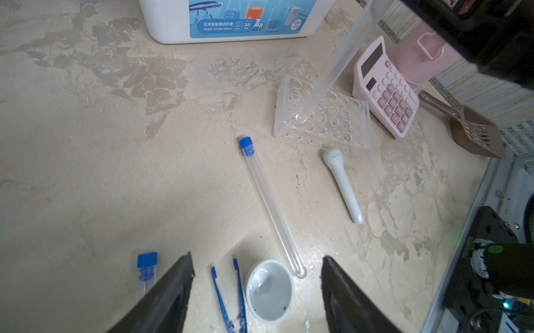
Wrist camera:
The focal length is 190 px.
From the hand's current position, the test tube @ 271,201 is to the right.
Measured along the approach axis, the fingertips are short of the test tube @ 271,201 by 11.4 centimetres.
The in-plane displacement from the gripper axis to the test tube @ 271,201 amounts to 2.0 centimetres to the right and 5.1 centimetres down.
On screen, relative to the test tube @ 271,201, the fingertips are lower.
